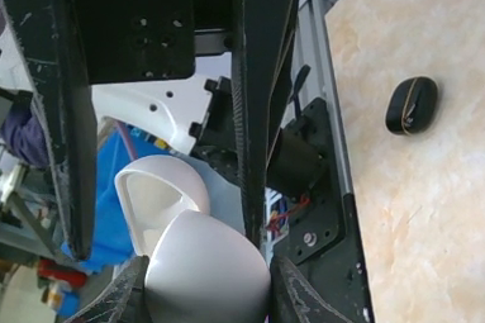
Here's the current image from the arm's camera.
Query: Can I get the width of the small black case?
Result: 3.7 centimeters
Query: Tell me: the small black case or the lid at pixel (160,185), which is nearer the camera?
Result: the lid
